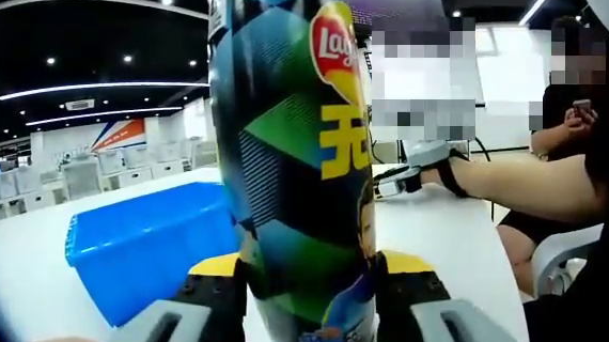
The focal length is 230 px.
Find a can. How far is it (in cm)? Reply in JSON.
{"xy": [287, 105], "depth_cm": 6.5}
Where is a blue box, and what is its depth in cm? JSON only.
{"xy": [134, 249], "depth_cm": 12.3}
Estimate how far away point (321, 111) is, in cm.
6.7
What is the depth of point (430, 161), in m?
0.32
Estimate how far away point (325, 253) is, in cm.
6.9
